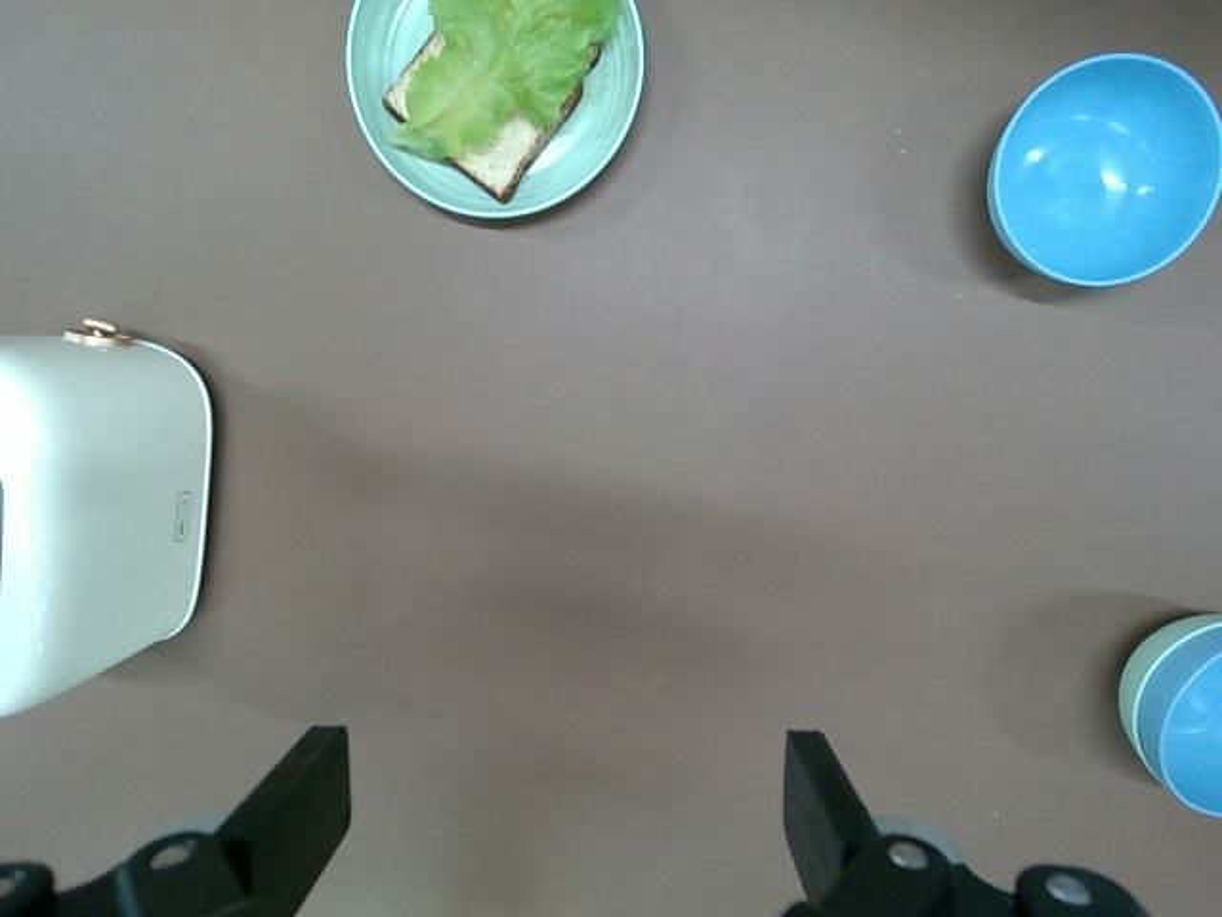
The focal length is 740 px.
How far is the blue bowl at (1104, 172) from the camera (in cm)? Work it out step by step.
Actual span ≈ 13.5 cm
Edge pixels: (1104, 56), (1104, 285)
Span in pixels = 285 − 56 = 229 px
Distance from the camera = focal length × actual span ÷ span in pixels = 740 × 13.5 ÷ 229 = 43.6 cm
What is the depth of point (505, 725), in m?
0.59
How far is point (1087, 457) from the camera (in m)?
0.52
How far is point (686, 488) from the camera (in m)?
0.55
